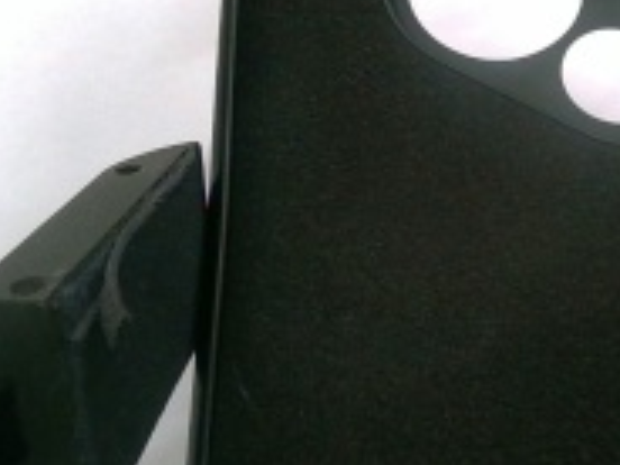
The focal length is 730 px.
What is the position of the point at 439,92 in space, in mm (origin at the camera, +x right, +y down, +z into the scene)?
(18, -19, 98)

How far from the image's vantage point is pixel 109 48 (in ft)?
0.62

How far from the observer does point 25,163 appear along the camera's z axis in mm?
173

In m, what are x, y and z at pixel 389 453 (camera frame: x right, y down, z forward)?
(0.009, 0.024, 0.083)

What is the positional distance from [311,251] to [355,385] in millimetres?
17

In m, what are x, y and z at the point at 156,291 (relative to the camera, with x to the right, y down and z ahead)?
(-0.016, 0.006, 0.082)

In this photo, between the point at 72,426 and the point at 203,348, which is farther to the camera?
the point at 203,348

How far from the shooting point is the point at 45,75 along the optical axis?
0.18 m

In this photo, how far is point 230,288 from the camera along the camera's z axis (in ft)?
0.30

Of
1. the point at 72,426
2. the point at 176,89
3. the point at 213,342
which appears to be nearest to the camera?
the point at 72,426

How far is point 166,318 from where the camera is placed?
0.08 meters

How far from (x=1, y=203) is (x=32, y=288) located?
111mm

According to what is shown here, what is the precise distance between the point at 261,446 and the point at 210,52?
12.8 cm

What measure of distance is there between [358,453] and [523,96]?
51mm

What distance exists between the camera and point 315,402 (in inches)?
3.37

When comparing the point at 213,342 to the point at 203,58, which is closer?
the point at 213,342

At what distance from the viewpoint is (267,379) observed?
87 mm

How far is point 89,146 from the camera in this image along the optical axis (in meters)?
0.18

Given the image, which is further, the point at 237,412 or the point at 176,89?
the point at 176,89

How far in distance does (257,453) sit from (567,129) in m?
0.06

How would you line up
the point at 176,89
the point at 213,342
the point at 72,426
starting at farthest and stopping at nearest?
1. the point at 176,89
2. the point at 213,342
3. the point at 72,426

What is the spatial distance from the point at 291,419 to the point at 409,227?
0.03 meters

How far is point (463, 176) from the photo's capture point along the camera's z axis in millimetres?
93
